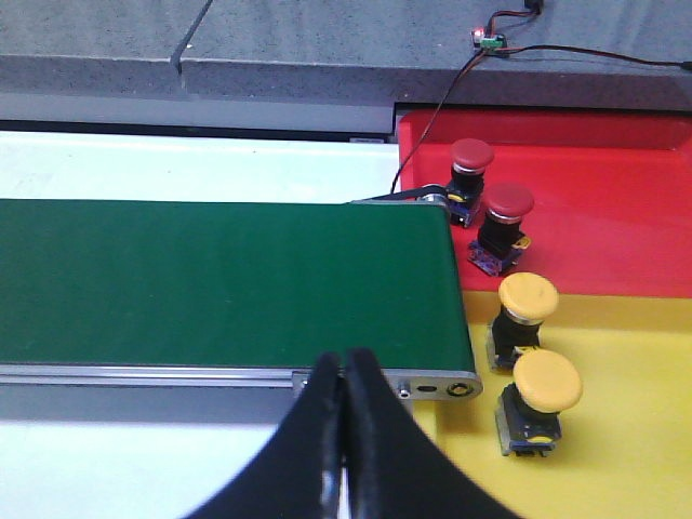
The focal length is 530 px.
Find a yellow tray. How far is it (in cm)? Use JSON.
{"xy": [621, 460], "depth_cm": 34.8}
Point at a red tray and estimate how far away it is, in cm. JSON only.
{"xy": [607, 175], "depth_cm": 55.3}
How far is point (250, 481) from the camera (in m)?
0.068
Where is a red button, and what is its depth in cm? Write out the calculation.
Pixel: (471, 154)
Opposite edges: (451, 154), (493, 154)
Span in the image = 493 − 451 = 42 px
Physical span ≈ 3.5 cm
Distance from the camera = focal length × physical span / span in the image = 530 × 3.5 / 42 = 44.2 cm
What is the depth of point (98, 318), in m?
0.343
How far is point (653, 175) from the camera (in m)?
0.553
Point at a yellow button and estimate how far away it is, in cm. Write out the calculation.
Pixel: (546, 378)
Opposite edges: (533, 352), (562, 410)
Span in the image = √((562 − 533)² + (410 − 352)²) = 65 px
Physical span ≈ 3.5 cm
Distance from the camera = focal length × physical span / span in the image = 530 × 3.5 / 65 = 28.5 cm
